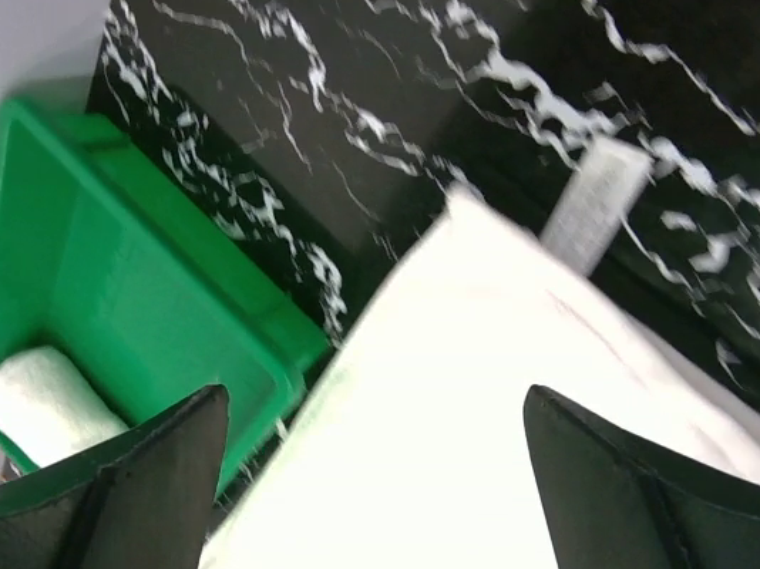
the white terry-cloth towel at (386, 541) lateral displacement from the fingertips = Right 0.2 in
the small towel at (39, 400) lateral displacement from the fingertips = Left 11.4 in
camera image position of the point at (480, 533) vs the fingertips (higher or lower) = Lower
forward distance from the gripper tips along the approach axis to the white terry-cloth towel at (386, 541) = 2.4 in
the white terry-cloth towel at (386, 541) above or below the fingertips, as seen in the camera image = Below
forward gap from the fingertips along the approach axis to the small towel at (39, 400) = 6.9 in
